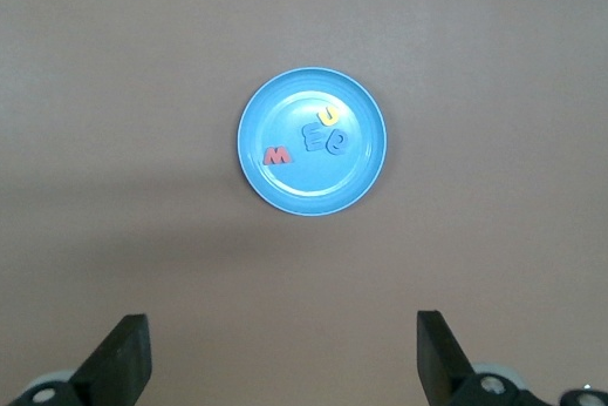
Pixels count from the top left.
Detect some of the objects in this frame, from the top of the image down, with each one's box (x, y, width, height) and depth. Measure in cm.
1. blue plate: [238, 68, 149, 148], 61.8 cm
2. red letter M: [264, 146, 28, 19], 61.5 cm

